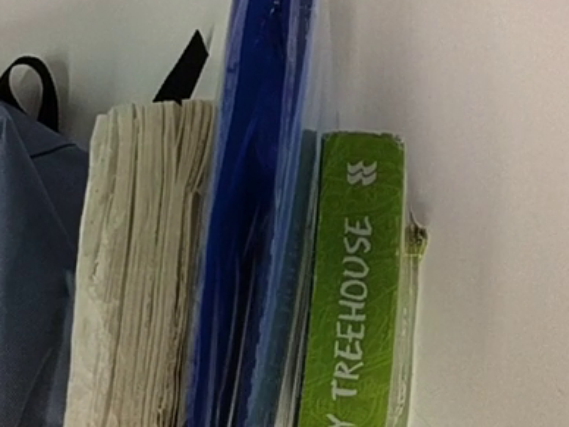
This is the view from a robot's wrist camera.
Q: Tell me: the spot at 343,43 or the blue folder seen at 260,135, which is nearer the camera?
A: The blue folder seen at 260,135
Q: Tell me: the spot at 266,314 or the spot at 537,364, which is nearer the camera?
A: The spot at 266,314
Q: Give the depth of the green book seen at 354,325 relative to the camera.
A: Around 12.4 centimeters
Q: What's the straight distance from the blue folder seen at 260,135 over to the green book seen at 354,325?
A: Around 5.3 centimeters
